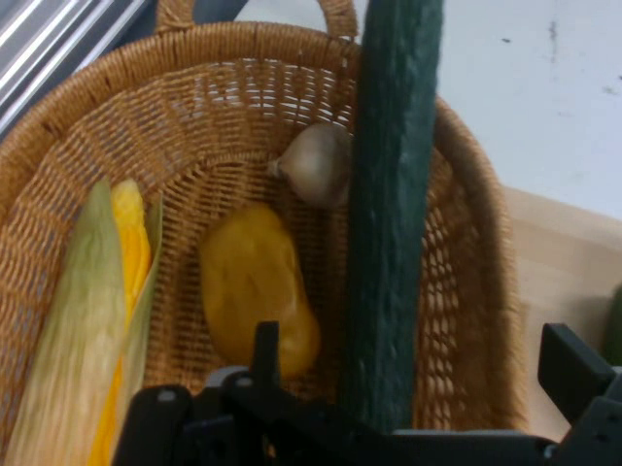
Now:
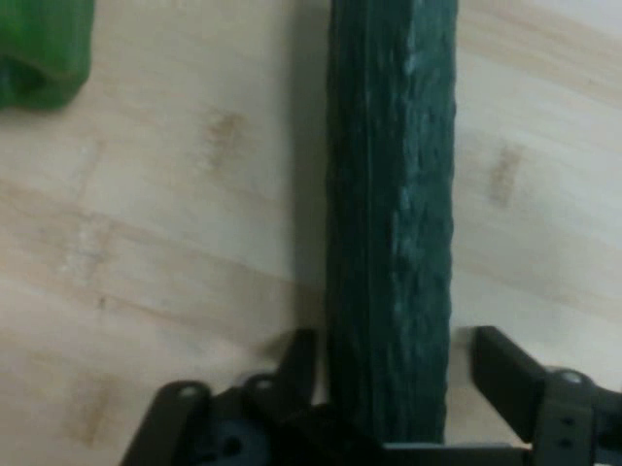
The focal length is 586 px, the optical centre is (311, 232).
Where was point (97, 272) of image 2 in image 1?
out of view
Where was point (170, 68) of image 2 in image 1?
out of view
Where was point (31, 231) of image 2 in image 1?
out of view
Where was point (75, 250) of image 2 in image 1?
out of view
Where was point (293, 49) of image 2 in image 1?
out of view
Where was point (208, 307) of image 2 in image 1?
out of view
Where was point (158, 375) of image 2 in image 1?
out of view
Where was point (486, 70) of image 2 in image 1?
out of view
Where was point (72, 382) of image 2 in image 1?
out of view
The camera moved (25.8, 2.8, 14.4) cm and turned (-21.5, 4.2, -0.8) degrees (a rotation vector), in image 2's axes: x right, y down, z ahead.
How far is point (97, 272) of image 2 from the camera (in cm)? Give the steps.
Match in image 1: out of view, so can't triangulate
Depth ≈ 19.9 cm
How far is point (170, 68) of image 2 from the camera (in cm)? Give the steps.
Match in image 1: out of view, so can't triangulate
Depth ≈ 20.2 cm
